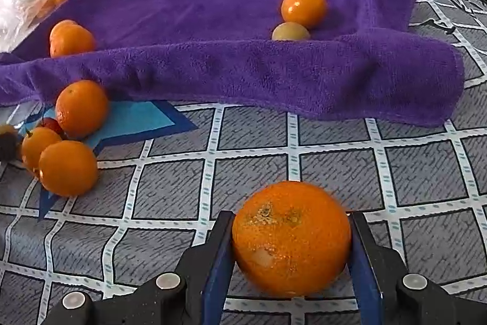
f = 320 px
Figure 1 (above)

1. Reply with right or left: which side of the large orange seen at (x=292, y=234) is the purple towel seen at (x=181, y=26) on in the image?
left
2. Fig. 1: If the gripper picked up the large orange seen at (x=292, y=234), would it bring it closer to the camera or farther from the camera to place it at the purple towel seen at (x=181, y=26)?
farther
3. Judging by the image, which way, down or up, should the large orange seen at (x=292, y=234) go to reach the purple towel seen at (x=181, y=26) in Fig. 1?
up
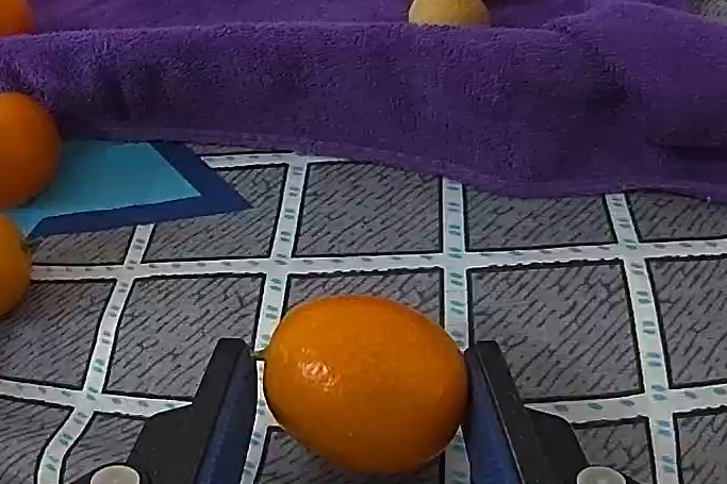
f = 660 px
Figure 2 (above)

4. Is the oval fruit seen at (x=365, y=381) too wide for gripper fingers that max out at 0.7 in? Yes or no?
yes
